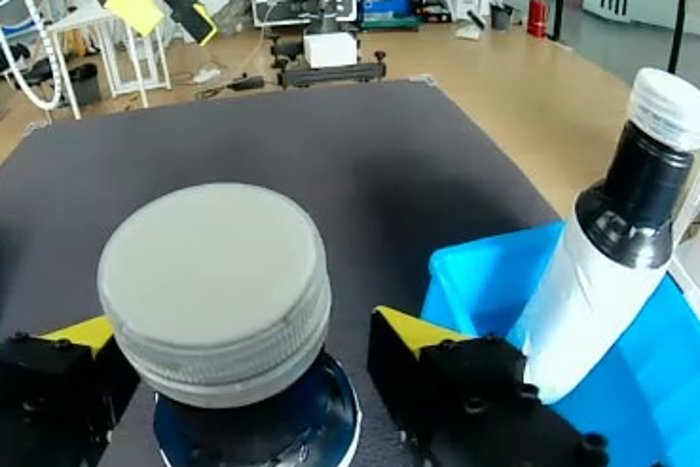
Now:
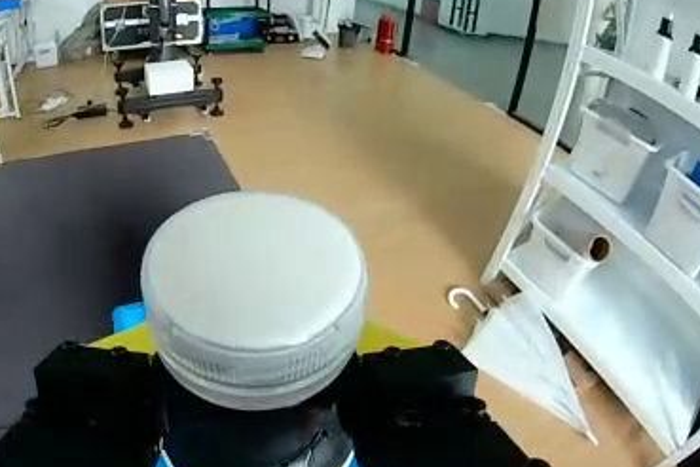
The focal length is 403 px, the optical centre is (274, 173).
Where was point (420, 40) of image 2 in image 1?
[569, 25]
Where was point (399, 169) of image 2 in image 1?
[565, 155]
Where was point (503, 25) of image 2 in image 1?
[651, 9]
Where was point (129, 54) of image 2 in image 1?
[284, 29]
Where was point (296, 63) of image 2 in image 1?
[451, 44]
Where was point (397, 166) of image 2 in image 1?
[563, 151]
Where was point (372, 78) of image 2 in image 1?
[527, 62]
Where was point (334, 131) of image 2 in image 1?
[499, 112]
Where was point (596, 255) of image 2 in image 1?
out of view
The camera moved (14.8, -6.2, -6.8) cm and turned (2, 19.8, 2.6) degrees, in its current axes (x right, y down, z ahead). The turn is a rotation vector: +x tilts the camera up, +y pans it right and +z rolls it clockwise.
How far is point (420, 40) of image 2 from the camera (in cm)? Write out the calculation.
Match in image 1: (569, 25)
Lens distortion: too large to triangulate
Estimated depth ≈ 386.1 cm
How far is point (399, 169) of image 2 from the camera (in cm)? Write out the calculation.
Match in image 1: (565, 155)
Lens distortion: too large to triangulate
Estimated depth ≈ 218.3 cm
